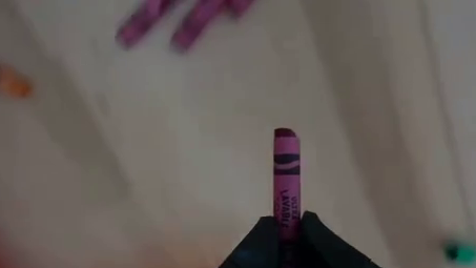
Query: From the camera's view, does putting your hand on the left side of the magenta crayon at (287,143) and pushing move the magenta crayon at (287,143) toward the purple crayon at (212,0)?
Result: No.
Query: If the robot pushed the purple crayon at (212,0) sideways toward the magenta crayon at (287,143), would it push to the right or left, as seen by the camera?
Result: Right.
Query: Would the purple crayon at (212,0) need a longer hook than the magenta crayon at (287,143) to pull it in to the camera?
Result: Yes.
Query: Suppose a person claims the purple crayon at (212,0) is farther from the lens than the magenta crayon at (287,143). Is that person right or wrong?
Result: Right.
